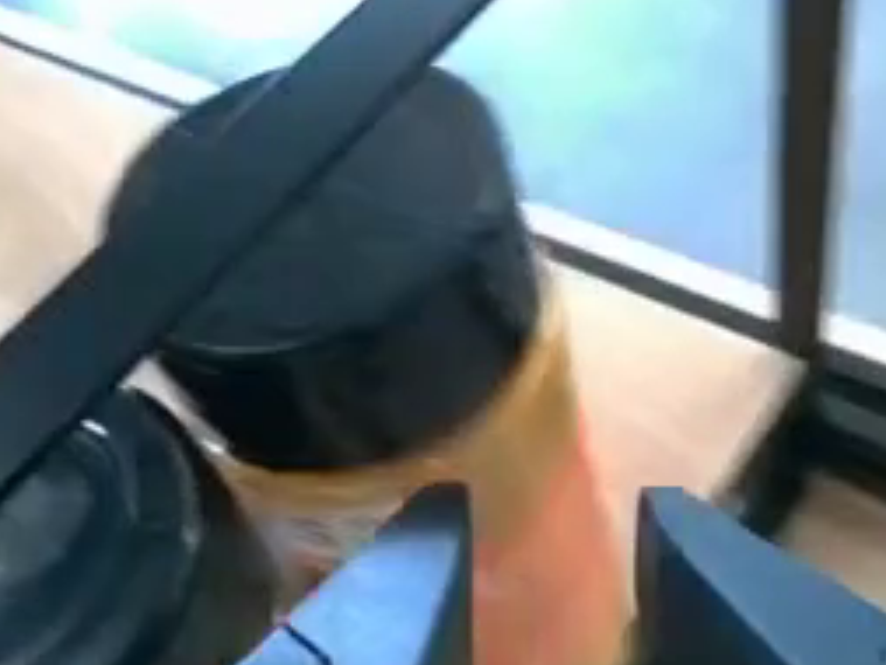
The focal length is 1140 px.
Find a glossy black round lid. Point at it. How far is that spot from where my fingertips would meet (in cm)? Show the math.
Where the fingertips would meet: at (562, 530), depth ≈ 10.9 cm
Glossy black round lid: at (348, 348), depth ≈ 12.5 cm
Ahead = object depth - fingertip depth = 12.5 - 10.9 = 1.6 cm
Right of the fingertips ≈ -2.2 cm
Down from the fingertips ≈ -1.7 cm
Distance = √(ahead² + right² + down²) = √(1.6² + (-2.2)² + (-1.7)²) = 3.2 cm
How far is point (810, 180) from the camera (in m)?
0.19
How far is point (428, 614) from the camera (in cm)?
7.6
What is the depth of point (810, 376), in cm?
22.8
